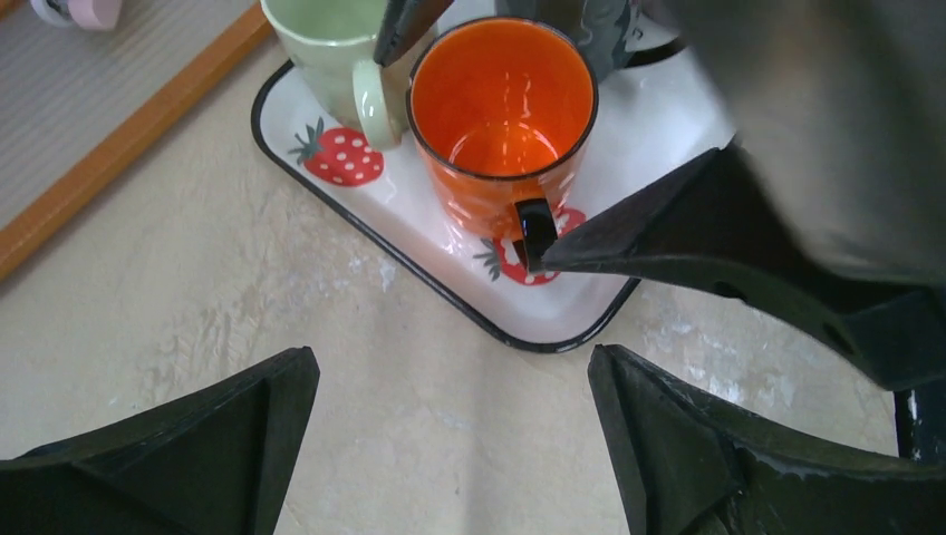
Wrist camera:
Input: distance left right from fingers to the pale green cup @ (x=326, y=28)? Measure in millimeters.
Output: Left: 87 mm
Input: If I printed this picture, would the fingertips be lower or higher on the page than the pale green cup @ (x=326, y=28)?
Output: Lower
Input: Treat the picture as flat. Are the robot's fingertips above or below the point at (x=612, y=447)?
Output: Above
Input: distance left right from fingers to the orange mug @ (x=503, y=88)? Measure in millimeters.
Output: Right: 21 mm
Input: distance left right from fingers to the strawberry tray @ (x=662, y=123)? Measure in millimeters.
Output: Right: 124 mm
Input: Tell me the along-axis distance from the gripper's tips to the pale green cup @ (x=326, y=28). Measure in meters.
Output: 0.229 m
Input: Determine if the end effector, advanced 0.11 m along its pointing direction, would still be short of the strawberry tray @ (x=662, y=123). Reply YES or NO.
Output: YES
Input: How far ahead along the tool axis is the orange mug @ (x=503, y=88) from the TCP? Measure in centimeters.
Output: 17.1 cm
